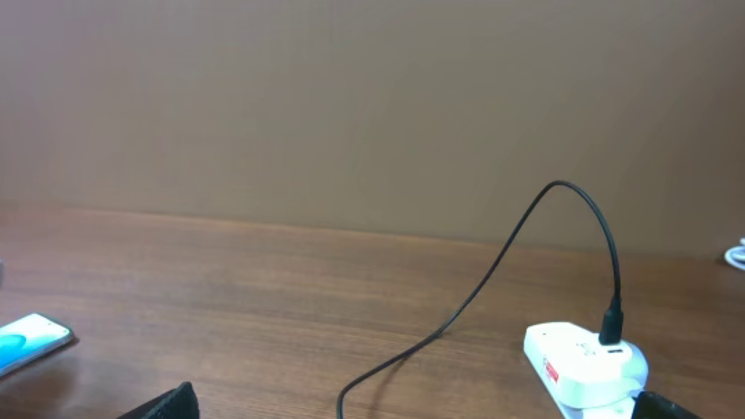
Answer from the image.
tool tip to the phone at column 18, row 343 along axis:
226 mm
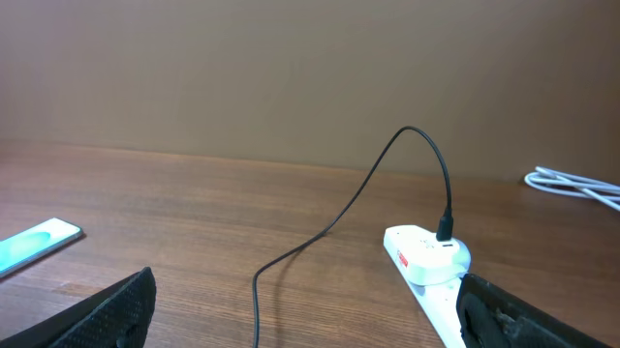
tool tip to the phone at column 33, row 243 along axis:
239 mm
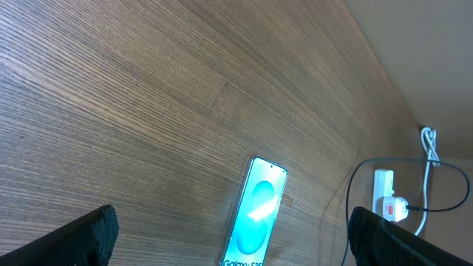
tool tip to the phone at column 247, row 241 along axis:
138 mm
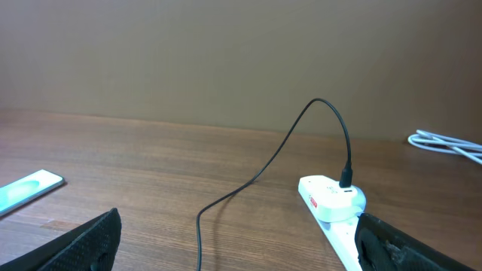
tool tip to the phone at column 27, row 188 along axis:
241 mm
